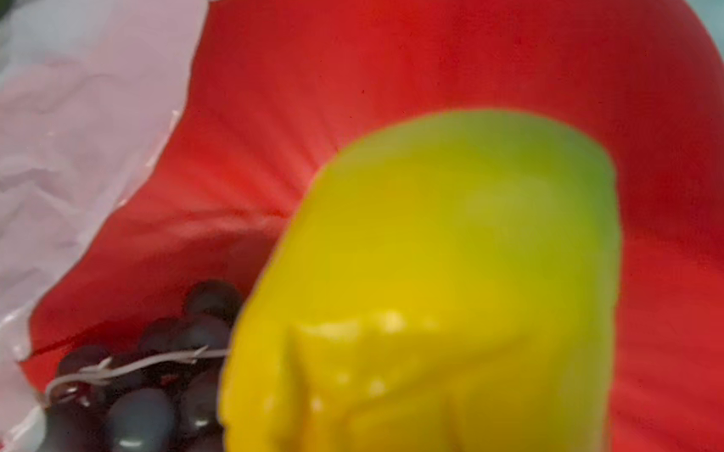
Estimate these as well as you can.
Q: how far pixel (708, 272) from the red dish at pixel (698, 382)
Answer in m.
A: approximately 0.032m
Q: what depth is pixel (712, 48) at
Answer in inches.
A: approximately 4.7in
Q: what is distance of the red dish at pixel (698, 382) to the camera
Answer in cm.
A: approximately 14.9cm
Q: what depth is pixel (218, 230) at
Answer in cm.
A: approximately 20.1cm
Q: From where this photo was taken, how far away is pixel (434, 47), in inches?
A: approximately 6.2in
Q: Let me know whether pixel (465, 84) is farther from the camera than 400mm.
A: no
